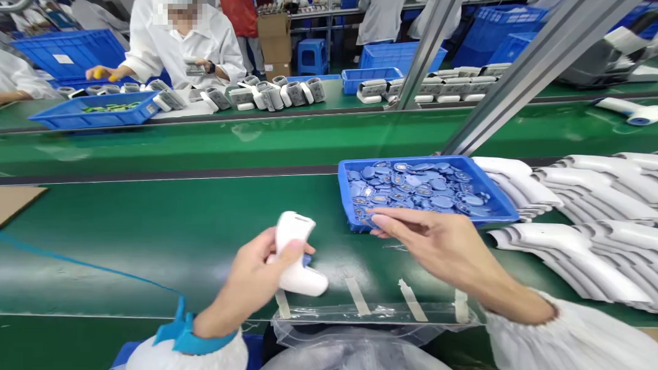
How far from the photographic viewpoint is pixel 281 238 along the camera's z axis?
222mm

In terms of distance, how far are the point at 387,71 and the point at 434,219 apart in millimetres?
891

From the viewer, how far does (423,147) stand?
1058 mm

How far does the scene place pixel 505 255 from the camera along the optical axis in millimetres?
354

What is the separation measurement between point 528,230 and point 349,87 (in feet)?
2.454

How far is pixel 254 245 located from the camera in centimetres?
21.0

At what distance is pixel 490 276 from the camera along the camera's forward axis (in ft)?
0.554

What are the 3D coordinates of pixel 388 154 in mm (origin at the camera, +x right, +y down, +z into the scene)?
(296, -202, 1057)

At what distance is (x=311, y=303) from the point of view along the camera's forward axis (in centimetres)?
27.0

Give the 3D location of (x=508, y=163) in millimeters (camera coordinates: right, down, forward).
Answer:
(327, -51, 408)

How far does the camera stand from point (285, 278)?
234 millimetres

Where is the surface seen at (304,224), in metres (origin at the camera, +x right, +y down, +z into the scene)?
(-0.031, 0.064, 0.227)

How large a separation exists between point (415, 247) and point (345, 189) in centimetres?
17.1

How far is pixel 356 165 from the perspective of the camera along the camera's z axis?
0.401 metres

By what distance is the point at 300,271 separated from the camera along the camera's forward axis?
0.237 m
